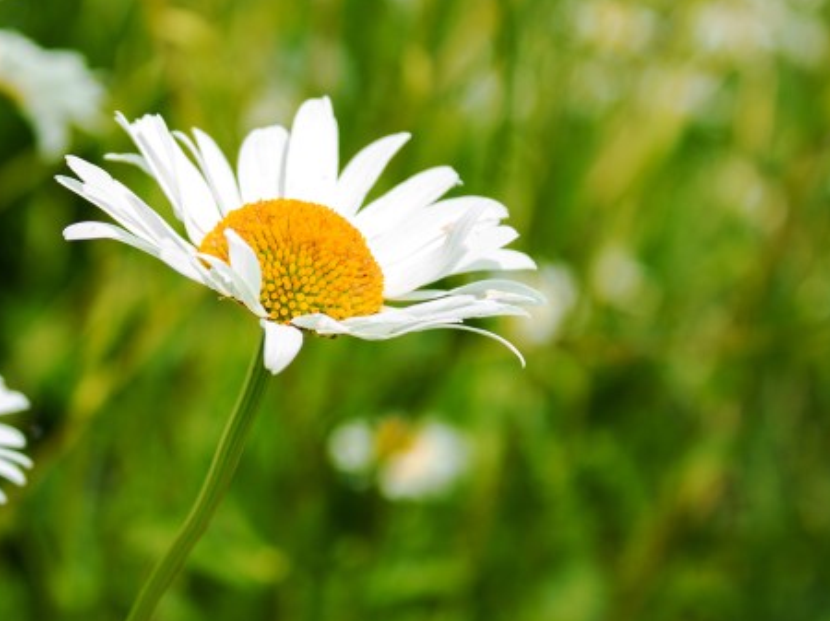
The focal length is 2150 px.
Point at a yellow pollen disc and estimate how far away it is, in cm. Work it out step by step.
Location: (305, 258)
Edge pixels: (225, 218), (382, 299)
Size in pixels = sqrt((382 - 225)^2 + (299 - 218)^2) = 177 px
Actual size ≈ 1.7 cm
Distance from the camera = focal length * actual size / size in pixels = 2150 * 1.7 / 177 = 20.6 cm
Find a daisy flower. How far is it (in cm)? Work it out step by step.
Location: (310, 231)
Edge pixels: (59, 179), (539, 297)
Size in pixels = sqrt((539 - 59)^2 + (297 - 179)^2) = 494 px
Actual size ≈ 4.9 cm
Distance from the camera = focal length * actual size / size in pixels = 2150 * 4.9 / 494 = 21.3 cm
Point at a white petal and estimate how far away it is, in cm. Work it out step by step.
Location: (312, 153)
Edge pixels: (308, 199), (318, 98)
Size in pixels = sqrt((318 - 308)^2 + (199 - 98)^2) = 101 px
Actual size ≈ 1.1 cm
Distance from the camera = focal length * actual size / size in pixels = 2150 * 1.1 / 101 = 23.4 cm
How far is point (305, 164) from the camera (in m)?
0.232
